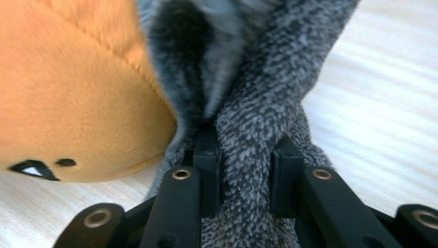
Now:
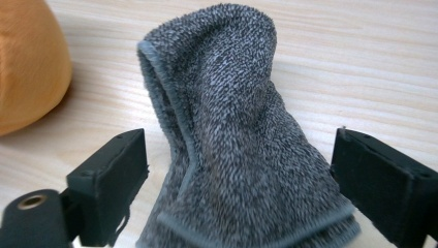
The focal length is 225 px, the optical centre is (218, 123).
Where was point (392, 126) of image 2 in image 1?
out of view
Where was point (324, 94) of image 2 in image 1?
out of view
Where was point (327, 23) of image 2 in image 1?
out of view
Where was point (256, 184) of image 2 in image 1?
moved
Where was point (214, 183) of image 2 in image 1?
moved
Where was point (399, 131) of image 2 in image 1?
out of view
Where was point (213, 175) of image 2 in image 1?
moved
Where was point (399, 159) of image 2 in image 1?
on the gripper
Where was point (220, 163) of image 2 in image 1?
moved
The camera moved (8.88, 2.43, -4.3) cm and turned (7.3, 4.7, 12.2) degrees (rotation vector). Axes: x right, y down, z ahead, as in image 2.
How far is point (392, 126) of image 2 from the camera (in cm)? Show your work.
Match in image 1: out of view, so can't triangulate
Depth ≈ 16.2 cm
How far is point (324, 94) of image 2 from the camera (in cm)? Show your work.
Match in image 1: out of view, so can't triangulate
Depth ≈ 17.8 cm
